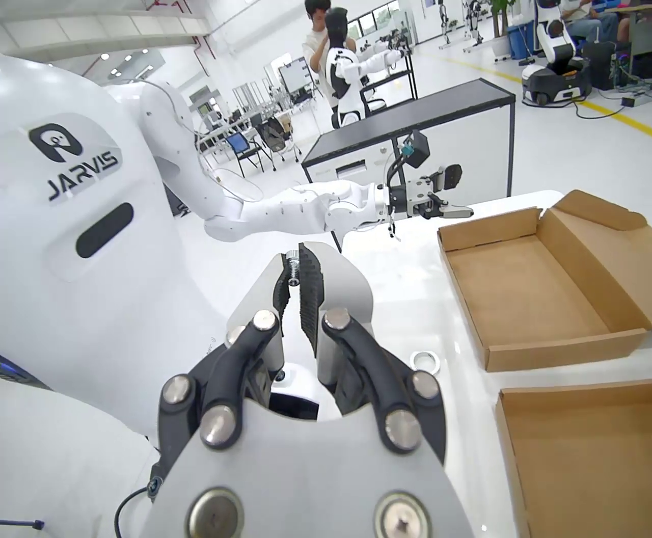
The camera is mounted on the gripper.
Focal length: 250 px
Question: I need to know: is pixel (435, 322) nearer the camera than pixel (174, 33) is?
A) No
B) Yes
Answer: B)

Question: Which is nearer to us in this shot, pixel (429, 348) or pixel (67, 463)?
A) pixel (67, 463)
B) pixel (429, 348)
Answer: B)

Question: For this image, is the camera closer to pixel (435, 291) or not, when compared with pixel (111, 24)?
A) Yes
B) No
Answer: A)

